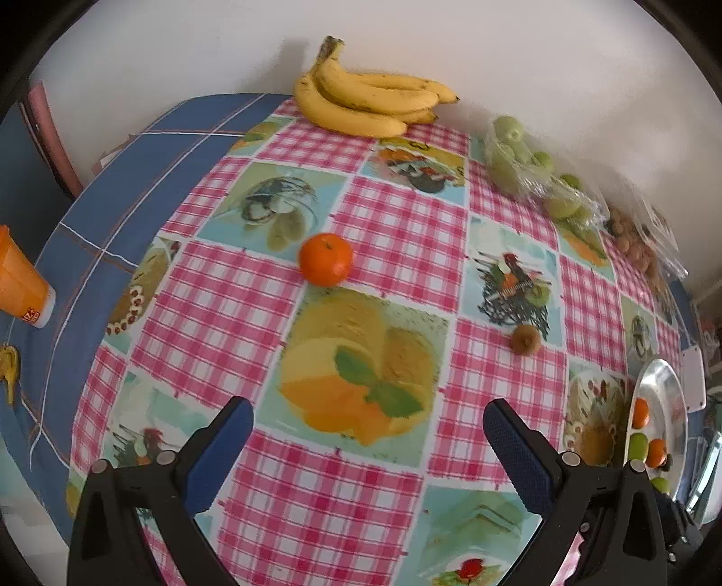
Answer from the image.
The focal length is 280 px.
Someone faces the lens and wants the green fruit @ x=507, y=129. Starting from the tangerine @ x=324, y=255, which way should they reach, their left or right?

left

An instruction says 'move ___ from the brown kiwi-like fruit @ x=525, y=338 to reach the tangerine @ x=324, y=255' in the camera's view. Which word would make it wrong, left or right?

right

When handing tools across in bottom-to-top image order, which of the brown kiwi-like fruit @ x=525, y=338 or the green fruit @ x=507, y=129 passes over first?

the brown kiwi-like fruit

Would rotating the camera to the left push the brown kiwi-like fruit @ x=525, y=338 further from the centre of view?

yes

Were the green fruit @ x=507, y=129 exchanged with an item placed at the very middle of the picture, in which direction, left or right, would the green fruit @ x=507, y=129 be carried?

left

